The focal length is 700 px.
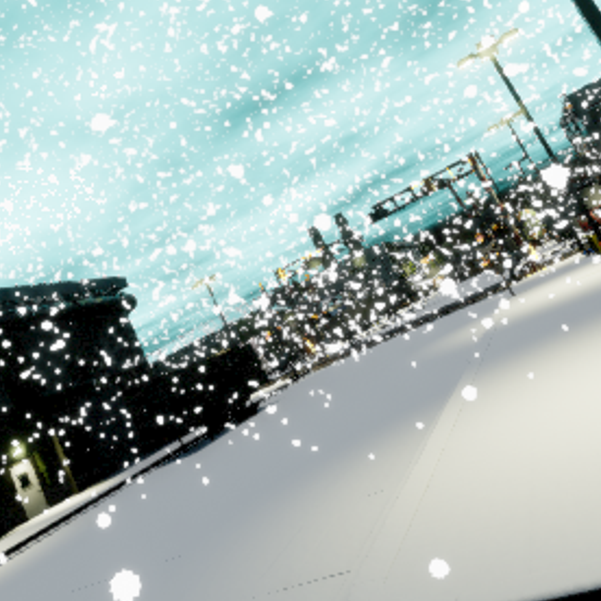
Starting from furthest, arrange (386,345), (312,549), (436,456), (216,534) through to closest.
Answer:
(386,345), (216,534), (436,456), (312,549)

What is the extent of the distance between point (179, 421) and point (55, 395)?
891 centimetres

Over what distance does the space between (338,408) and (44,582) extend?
11725 mm

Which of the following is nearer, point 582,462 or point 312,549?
point 582,462

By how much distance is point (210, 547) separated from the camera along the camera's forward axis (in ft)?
39.2

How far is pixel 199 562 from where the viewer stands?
11236 millimetres

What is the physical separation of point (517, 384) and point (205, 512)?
680 centimetres

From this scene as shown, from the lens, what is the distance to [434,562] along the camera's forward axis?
3967 millimetres

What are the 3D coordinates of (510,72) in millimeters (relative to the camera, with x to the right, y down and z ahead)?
(2184, -2532, 8230)

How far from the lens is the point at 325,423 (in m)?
21.7

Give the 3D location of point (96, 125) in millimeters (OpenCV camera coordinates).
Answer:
(-1542, -1328, 4977)

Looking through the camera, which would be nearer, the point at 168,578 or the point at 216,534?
the point at 168,578

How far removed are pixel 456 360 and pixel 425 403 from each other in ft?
20.5

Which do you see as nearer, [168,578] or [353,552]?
[353,552]

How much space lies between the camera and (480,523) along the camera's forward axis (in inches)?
284

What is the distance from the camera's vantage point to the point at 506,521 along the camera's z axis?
702 cm

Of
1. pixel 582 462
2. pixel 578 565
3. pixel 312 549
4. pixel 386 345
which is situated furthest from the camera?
pixel 386 345

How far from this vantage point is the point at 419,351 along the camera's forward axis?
32.4 m

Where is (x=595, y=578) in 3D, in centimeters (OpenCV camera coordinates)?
(183, 179, 527)

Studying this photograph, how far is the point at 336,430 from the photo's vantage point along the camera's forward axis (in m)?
19.4

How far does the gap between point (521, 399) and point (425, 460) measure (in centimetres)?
244

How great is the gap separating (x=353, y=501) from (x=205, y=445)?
21.9 metres

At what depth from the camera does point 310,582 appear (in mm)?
9014
